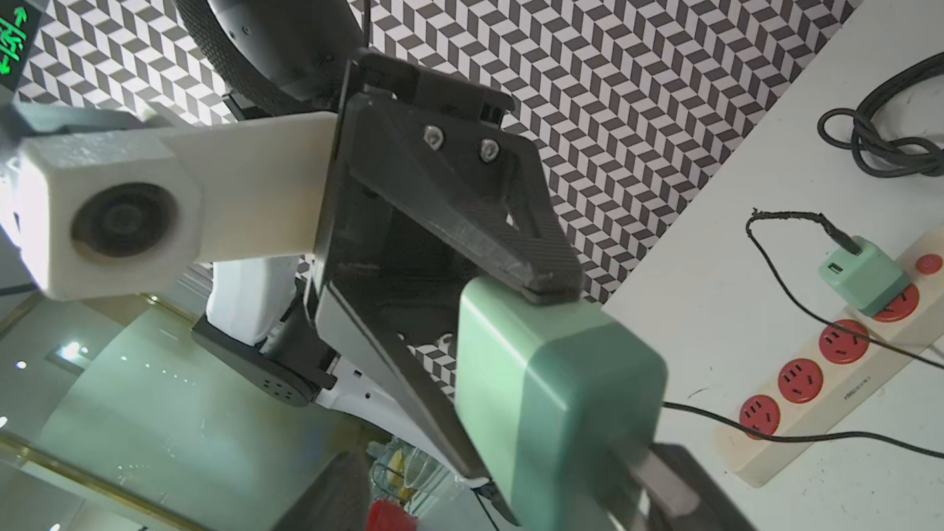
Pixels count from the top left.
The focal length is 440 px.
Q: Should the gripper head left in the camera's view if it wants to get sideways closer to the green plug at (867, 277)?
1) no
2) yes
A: 1) no
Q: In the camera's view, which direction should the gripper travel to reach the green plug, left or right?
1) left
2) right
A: 2) right
